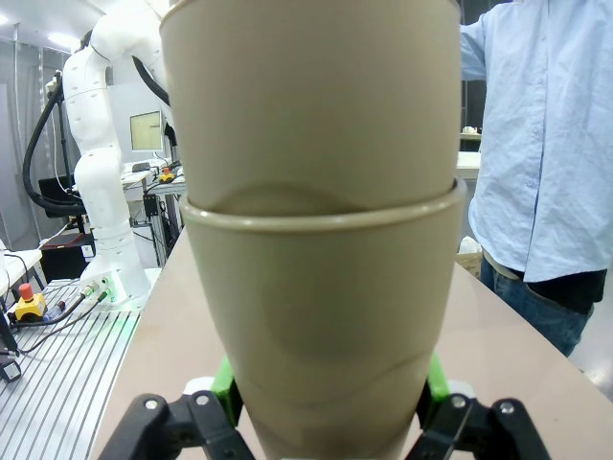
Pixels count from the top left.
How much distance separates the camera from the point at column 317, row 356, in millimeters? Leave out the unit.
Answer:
74
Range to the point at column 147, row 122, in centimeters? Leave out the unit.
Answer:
276.9
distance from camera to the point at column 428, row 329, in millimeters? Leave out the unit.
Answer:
81
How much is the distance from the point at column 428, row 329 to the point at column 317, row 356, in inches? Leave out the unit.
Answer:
1.2
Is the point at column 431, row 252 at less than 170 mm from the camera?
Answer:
yes
